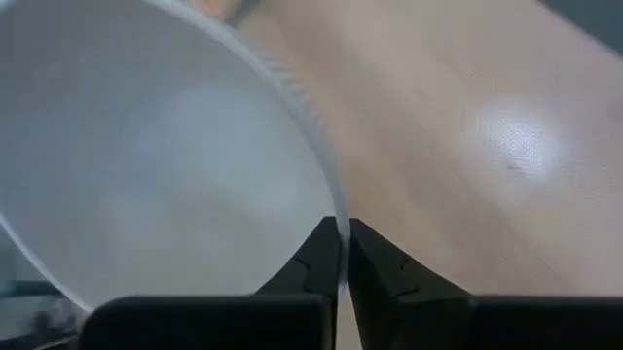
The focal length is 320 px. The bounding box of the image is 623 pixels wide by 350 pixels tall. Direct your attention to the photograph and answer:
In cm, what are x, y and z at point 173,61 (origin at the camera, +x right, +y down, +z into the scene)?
(-5.4, -4.6, 12.3)

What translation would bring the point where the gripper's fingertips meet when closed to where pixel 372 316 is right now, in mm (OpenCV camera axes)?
(3, 13, -37)

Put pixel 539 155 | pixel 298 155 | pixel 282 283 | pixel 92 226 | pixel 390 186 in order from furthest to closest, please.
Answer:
1. pixel 390 186
2. pixel 539 155
3. pixel 92 226
4. pixel 298 155
5. pixel 282 283

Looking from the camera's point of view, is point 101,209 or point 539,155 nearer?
point 101,209

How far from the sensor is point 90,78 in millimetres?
129

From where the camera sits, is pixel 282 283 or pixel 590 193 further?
pixel 590 193

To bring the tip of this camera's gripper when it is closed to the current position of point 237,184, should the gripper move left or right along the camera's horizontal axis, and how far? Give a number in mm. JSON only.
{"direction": "left", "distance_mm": 45}

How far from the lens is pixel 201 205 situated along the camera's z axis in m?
0.151

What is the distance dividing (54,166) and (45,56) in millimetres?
48

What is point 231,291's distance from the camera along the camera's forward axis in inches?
5.69

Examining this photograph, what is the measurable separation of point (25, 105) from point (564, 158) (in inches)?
10.07

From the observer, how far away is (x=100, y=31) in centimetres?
11.8

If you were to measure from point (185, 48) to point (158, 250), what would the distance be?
0.095m

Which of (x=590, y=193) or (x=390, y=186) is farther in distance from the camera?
(x=390, y=186)

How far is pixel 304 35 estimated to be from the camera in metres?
0.257

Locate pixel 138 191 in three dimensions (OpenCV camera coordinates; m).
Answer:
(-0.084, 0.006, 0.152)

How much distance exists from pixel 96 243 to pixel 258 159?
0.092 m

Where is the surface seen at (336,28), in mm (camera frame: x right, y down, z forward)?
(19, -115, 243)

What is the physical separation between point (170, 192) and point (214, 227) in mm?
27

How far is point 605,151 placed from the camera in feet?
0.522

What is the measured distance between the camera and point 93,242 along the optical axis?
0.494 ft

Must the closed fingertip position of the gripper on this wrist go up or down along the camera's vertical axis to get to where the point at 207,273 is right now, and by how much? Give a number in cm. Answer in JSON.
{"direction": "down", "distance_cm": 2.7}

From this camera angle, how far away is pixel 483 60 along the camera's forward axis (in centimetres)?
19.1

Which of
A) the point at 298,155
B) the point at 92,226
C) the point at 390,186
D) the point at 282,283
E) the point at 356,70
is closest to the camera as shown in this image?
the point at 282,283

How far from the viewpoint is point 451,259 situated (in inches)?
7.32

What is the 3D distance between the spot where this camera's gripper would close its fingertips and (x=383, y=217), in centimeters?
10.6

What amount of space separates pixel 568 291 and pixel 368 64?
0.179 m
